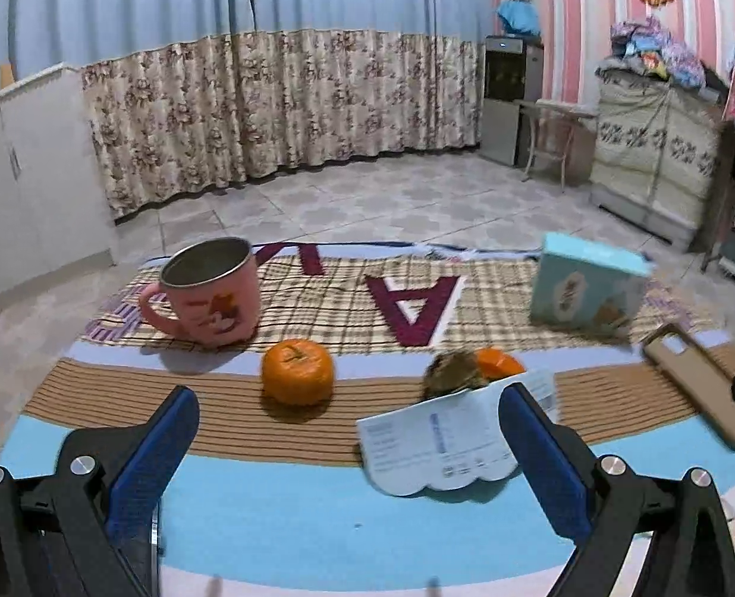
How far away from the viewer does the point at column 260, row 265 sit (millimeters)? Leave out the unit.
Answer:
382
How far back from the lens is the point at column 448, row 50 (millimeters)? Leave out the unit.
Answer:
2252
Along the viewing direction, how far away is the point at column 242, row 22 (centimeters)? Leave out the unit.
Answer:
153
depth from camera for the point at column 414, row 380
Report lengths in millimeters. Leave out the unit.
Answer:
259
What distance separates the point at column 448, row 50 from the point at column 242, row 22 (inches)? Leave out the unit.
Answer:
60
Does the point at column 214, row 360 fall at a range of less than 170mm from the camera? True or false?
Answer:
False.
